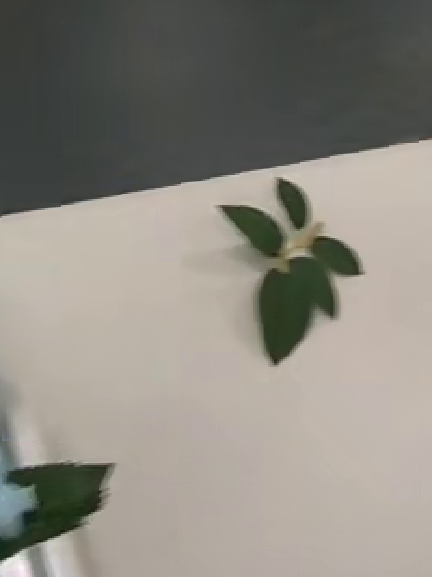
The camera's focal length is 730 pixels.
Please report the distance between the lens and the point at (56,120).
A) 3.87 meters
B) 7.87 meters
C) 1.91 meters
C

which one is more distant the point at (159,229) or the point at (386,527)
A) the point at (386,527)
B) the point at (159,229)
B

How far is the point at (43,99) from where the picture was taken?
A) 1.96 meters
B) 1.28 meters
A

